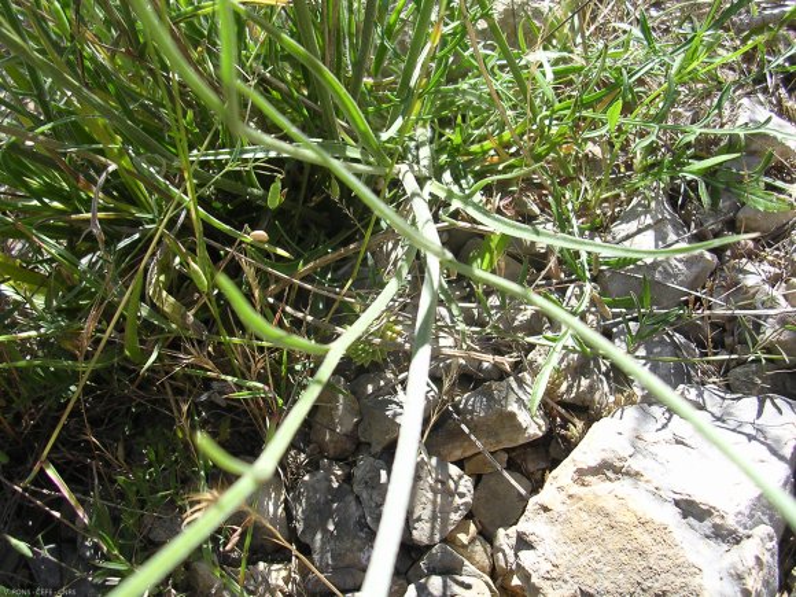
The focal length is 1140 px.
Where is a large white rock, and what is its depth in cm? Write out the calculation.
Pixel: (658, 272)
Edge pixels: (630, 205), (678, 302)
Size in pixels = √((678 - 630)² + (302 - 205)²) = 108 px
True size ≈ 6.5 cm
Depth = focal length · true size / size in pixels = 1140 · 6.5 / 108 = 68.6 cm
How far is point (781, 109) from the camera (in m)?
0.738
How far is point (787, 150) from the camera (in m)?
0.712
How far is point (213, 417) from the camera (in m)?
0.674
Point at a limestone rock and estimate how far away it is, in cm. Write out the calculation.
Pixel: (489, 420)
Edge pixels: (427, 446), (527, 401)
Size in pixels = √((527 - 427)² + (446 - 401)²) = 110 px
True size ≈ 6.3 cm
Depth = focal length · true size / size in pixels = 1140 · 6.3 / 110 = 65.3 cm
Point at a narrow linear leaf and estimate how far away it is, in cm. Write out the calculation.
Pixel: (262, 323)
Edge pixels: (216, 283), (325, 353)
Size in pixels = √((325 - 216)² + (353 - 283)²) = 130 px
True size ≈ 4.7 cm
Depth = focal length · true size / size in pixels = 1140 · 4.7 / 130 = 41.2 cm
